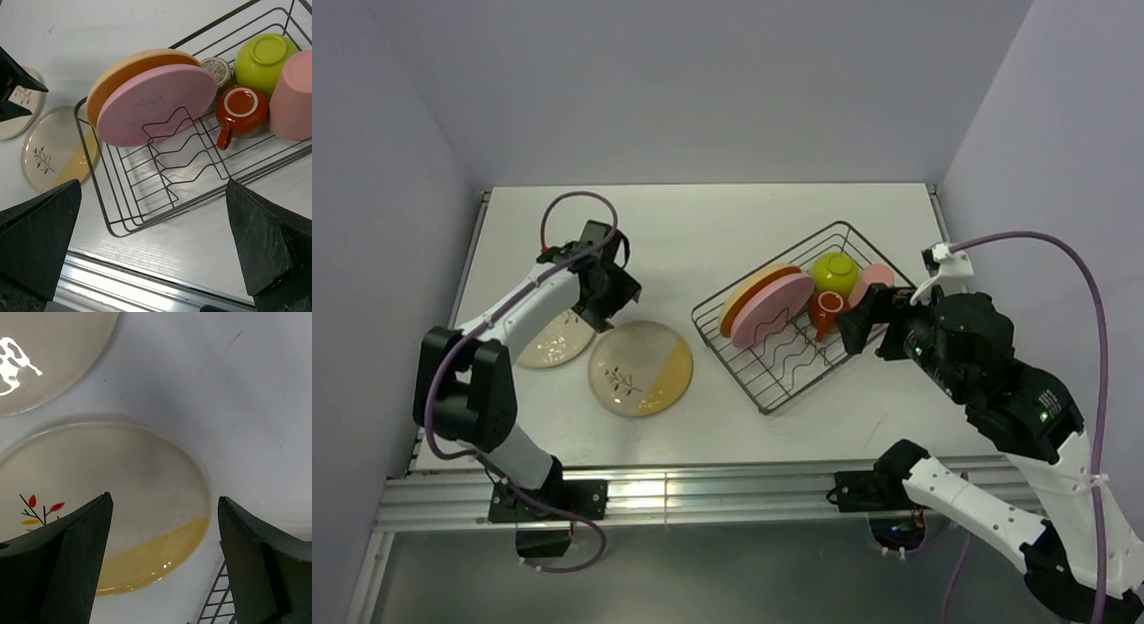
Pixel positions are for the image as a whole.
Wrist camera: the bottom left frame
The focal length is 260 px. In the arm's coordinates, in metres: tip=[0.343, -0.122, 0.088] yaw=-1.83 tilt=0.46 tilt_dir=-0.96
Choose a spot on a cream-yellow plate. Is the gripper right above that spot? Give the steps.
Cream-yellow plate: pixel (117, 481)
Going straight down, the gripper lands at: (140, 445)
Error right in the image ≈ -0.022 m
Error up in the image ≈ -0.033 m
Image right, in the arm's axes = (cos(yaw), sin(yaw)) = (cos(-1.83), sin(-1.83)) = (-0.256, -0.967)
Image up, in the arm's axes = (-sin(yaw), cos(yaw)) = (0.967, -0.256)
Move = error right * image right + error up * image up = -0.022 * (-0.256, -0.967) + (-0.033) * (0.967, -0.256) = (-0.026, 0.030) m
Goal = tip + move = (0.343, -0.122) + (-0.026, 0.030) = (0.317, -0.092) m
Distance to move = sqrt((-0.026)^2 + 0.030^2) = 0.040 m
Lined up (within 0.02 m)? 0.040 >= 0.02, so no
